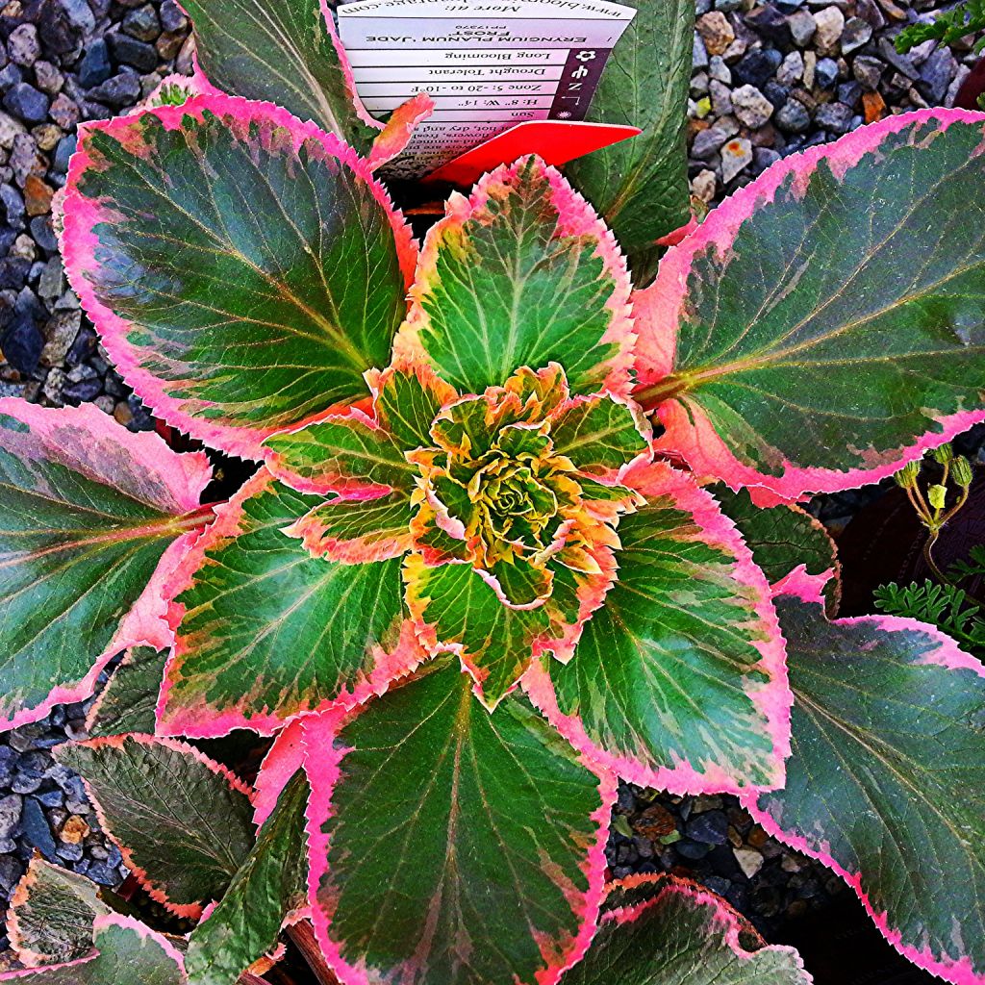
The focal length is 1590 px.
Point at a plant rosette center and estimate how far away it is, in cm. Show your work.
Pixel: (478, 505)
Endpoints: (274, 438), (614, 552)
Size in the image = √((614 − 274)² + (552 − 438)²) = 359 px
Physical size ≈ 7.1 cm
Distance = focal length × physical size / size in the image = 1590 × 7.1 / 359 = 31.4 cm
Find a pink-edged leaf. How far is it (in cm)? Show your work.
Pixel: (236, 264)
Endpoints: (93, 125), (366, 394)
Size in the image = √((366 − 93)² + (394 − 125)²) = 383 px
Physical size ≈ 7.5 cm
Distance = focal length × physical size / size in the image = 1590 × 7.5 / 383 = 31.1 cm
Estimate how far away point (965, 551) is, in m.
0.451
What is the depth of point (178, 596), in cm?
31.3
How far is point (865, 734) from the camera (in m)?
0.362
